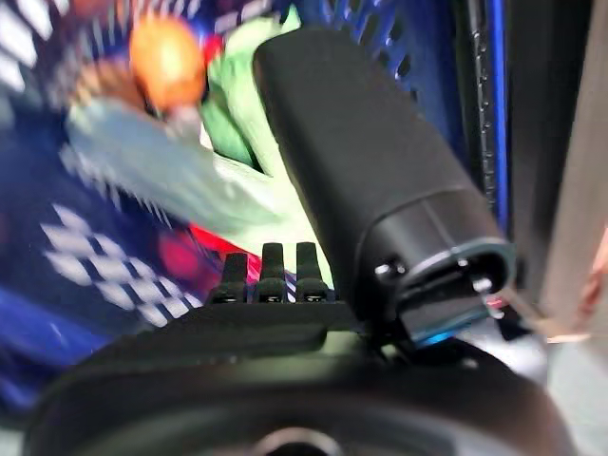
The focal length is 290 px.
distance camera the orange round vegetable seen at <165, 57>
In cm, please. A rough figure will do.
27 centimetres.

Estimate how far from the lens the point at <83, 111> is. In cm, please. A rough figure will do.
26 centimetres.

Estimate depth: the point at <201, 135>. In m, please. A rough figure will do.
0.32 metres.

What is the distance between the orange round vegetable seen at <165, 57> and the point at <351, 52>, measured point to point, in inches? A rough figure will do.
10 inches.

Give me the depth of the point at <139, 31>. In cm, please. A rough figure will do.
26 centimetres.

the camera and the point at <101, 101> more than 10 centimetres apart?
Yes.

